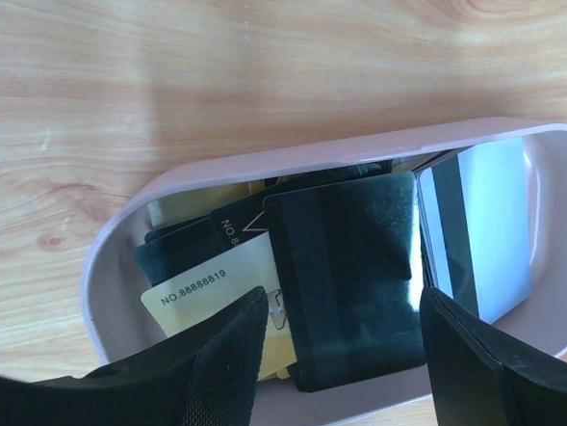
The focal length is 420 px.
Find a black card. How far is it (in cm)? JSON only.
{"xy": [344, 226], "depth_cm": 14.4}
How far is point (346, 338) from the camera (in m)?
0.160
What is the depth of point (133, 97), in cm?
14.3
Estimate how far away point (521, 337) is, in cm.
18.2
